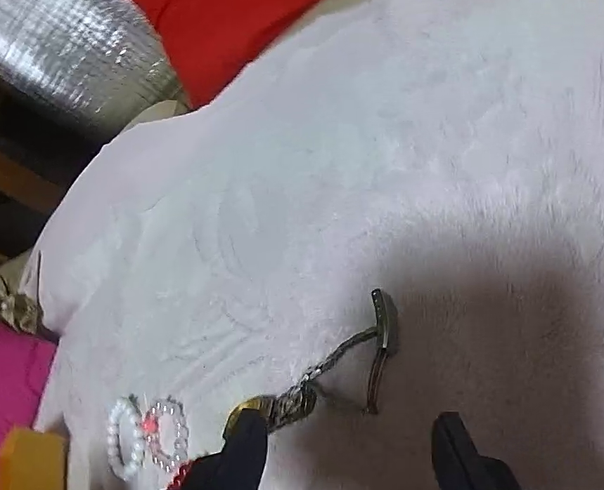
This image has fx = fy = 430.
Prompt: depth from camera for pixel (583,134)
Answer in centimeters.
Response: About 14.9 centimeters from the camera.

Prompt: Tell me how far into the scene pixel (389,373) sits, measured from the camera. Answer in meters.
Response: It's roughly 0.163 meters from the lens.

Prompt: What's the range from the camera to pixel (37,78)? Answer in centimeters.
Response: Around 90.4 centimeters.

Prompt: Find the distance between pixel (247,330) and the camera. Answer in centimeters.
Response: Looks like 23.7 centimeters.

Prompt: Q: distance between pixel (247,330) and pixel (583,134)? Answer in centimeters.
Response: I'd say 19.6 centimeters.

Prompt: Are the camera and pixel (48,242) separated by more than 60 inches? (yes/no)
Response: No.

